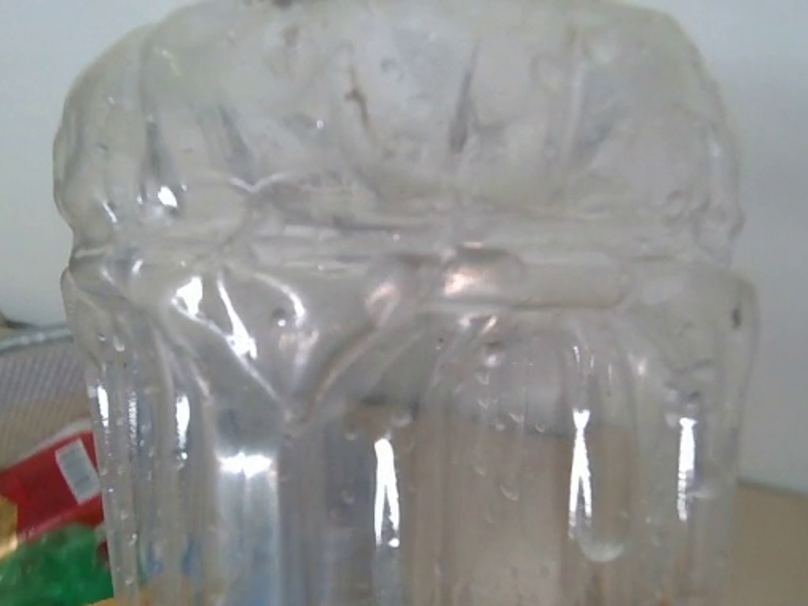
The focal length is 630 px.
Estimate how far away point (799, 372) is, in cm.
43.8
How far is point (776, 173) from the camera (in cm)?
34.2
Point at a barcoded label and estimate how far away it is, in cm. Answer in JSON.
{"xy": [78, 471], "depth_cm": 26.7}
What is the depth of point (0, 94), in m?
0.472
